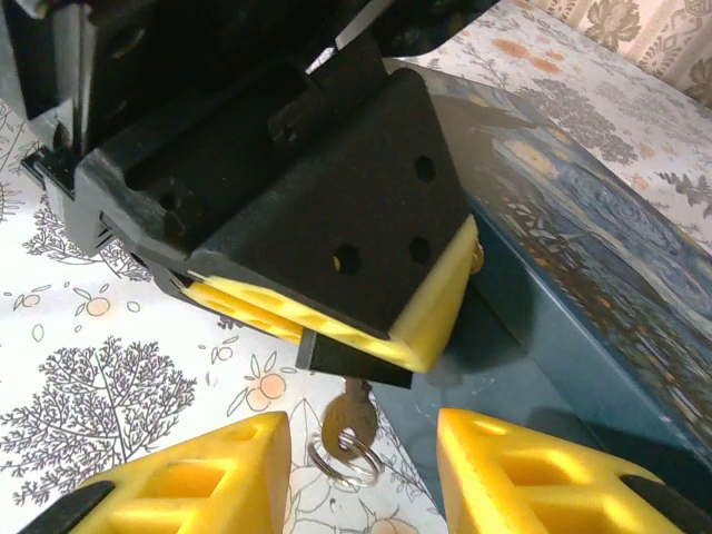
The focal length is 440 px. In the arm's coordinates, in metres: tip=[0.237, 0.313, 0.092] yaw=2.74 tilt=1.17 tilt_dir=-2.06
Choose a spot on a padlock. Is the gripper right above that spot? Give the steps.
Padlock: at (354, 358)
Where the gripper would land: (318, 514)
Offset right in the picture: about -0.001 m
Offset up in the picture: about 0.018 m
Picture right, in the arm's axes = (cos(yaw), sin(yaw)) = (cos(2.74), sin(2.74)) = (-0.920, 0.391)
Picture up, in the arm's axes = (-sin(yaw), cos(yaw)) = (-0.391, -0.920)
Move = offset right * picture right + offset up * picture up = -0.001 * (-0.920, 0.391) + 0.018 * (-0.391, -0.920) = (-0.006, -0.017) m
Target = tip + move = (0.237, 0.313) + (-0.006, -0.017) = (0.231, 0.296) m
Distance to move = sqrt((-0.006)^2 + (-0.017)^2) = 0.018 m
Lined up (within 0.02 m)? 0.018 < 0.02, so yes
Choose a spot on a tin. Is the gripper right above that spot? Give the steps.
Tin: at (579, 256)
Where the gripper would land: (318, 514)
Offset right in the picture: about 0.056 m
Offset up in the picture: about 0.044 m
Picture right, in the arm's axes = (cos(yaw), sin(yaw)) = (cos(2.74), sin(2.74)) = (-0.920, 0.391)
Picture up, in the arm's axes = (-sin(yaw), cos(yaw)) = (-0.391, -0.920)
Move = offset right * picture right + offset up * picture up = 0.056 * (-0.920, 0.391) + 0.044 * (-0.391, -0.920) = (-0.069, -0.019) m
Target = tip + move = (0.237, 0.313) + (-0.069, -0.019) = (0.168, 0.294) m
Distance to move = sqrt((-0.069)^2 + (-0.019)^2) = 0.072 m
Lined up (within 0.02 m)? 0.072 >= 0.02, so no
